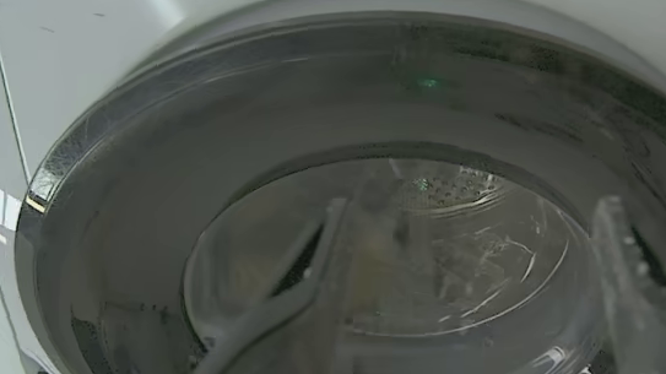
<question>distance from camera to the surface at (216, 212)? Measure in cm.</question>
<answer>About 38.4 cm</answer>
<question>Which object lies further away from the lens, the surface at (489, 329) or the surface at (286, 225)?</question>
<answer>The surface at (489, 329)</answer>
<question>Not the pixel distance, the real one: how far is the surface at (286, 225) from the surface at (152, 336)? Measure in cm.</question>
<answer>About 12.3 cm</answer>
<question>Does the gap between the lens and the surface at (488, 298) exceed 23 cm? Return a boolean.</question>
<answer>True</answer>
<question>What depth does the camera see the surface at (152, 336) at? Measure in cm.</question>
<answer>About 45.6 cm</answer>
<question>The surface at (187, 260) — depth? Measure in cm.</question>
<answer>About 41.7 cm</answer>
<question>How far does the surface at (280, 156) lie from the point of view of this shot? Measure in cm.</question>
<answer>About 34.8 cm</answer>
